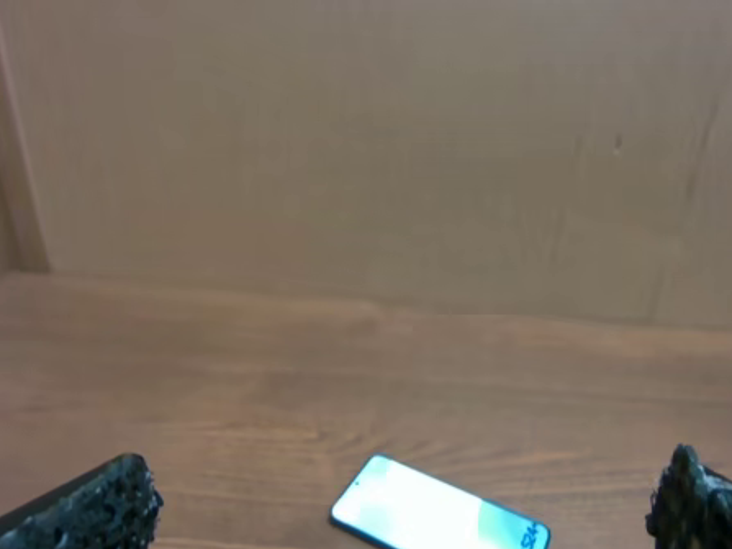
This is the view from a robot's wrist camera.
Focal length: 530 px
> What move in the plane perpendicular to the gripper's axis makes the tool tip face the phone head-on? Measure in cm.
right 4.3 centimetres and down 26.1 centimetres
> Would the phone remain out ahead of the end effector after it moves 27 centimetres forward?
no
